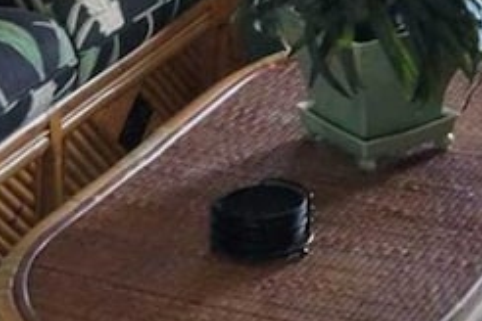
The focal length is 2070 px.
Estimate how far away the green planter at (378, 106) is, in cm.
254.7
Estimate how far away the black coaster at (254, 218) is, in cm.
229.5
